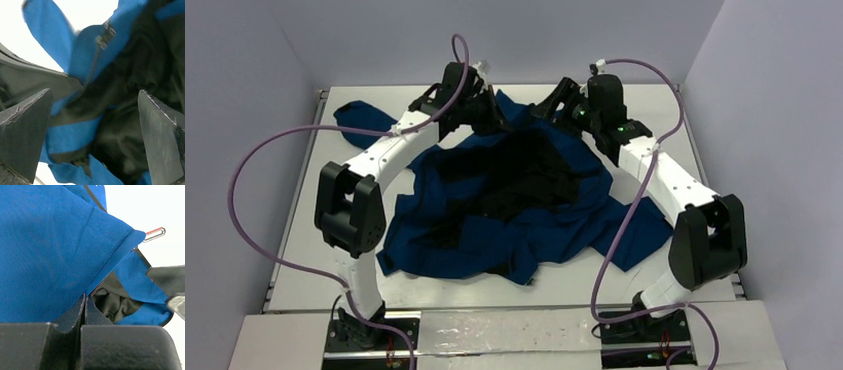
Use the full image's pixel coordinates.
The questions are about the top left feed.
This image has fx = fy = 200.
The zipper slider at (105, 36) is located 2.1 inches from the end effector's fingertips.
